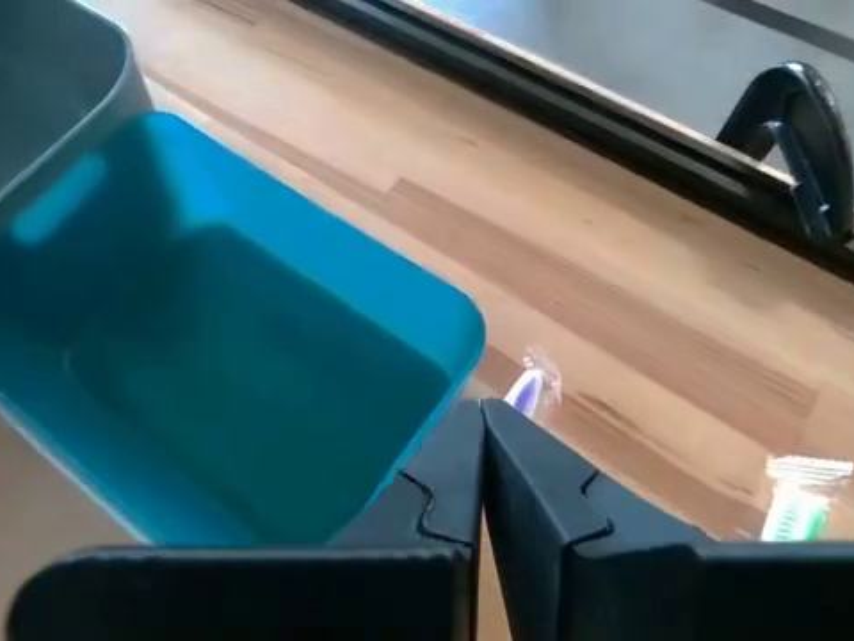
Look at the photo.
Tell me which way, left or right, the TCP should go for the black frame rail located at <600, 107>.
right
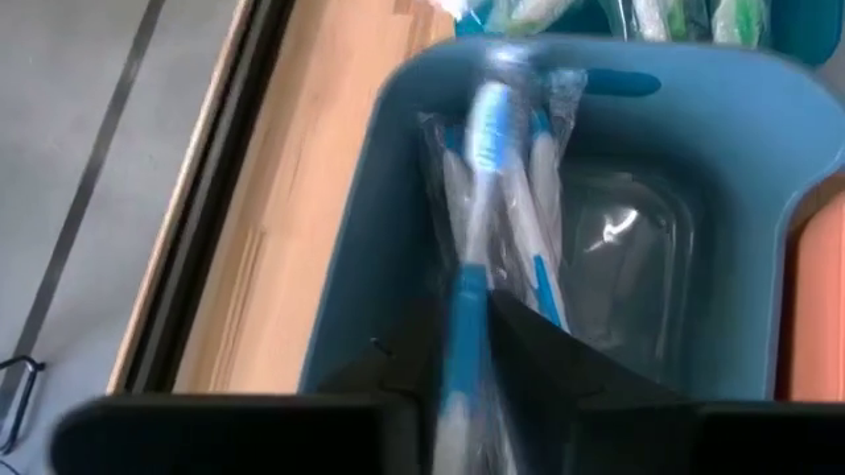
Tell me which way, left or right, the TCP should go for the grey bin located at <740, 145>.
right
